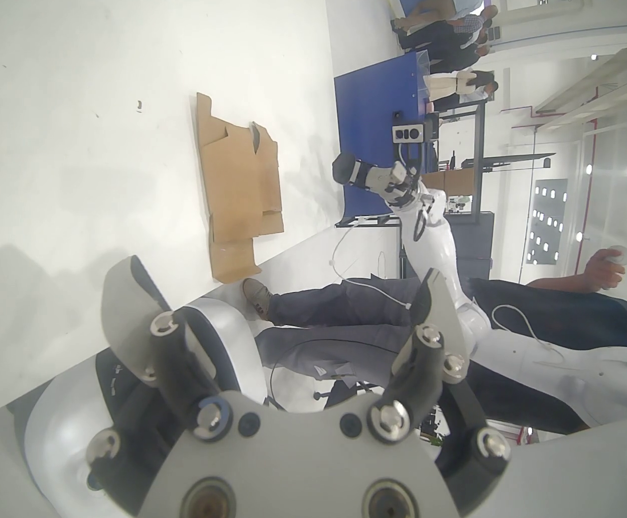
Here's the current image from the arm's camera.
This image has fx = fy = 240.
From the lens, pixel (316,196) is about 54.3 cm away.
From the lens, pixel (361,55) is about 258.9 cm away.
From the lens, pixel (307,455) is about 5.3 cm away.
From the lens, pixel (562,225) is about 465.1 cm away.
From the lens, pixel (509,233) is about 510.1 cm away.
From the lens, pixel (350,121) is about 65.2 cm away.
